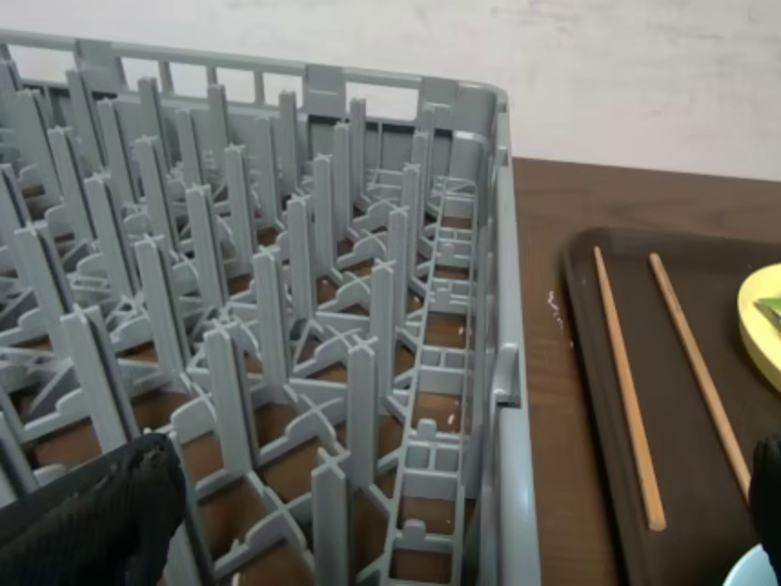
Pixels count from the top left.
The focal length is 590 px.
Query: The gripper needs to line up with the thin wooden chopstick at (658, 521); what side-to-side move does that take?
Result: 90 millimeters right.
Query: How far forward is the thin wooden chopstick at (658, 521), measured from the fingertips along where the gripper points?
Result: 117 millimeters.
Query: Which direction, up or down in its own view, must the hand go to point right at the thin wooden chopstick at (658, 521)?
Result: Down.
